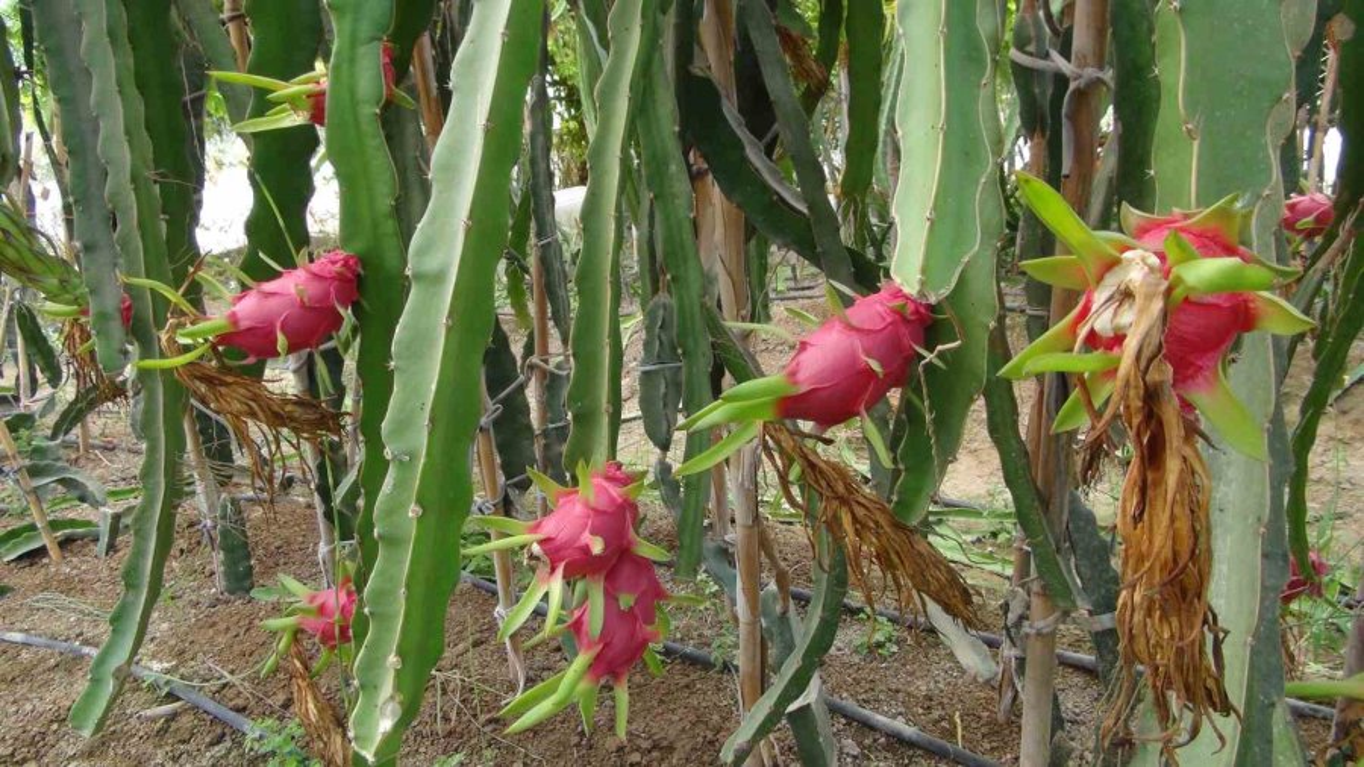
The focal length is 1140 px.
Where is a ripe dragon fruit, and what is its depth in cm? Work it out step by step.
Location: (1191, 303)
Opposite edges: (1025, 264), (1307, 328)
Span in pixels = sqrt((1307 - 1025)^2 + (328 - 264)^2) = 289 px
Real span: about 15.0 cm
Distance from the camera = focal length * real span / span in pixels = 1140 * 15.0 / 289 = 59.2 cm
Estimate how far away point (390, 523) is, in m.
0.784
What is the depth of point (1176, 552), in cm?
57.8
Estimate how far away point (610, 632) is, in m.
0.833
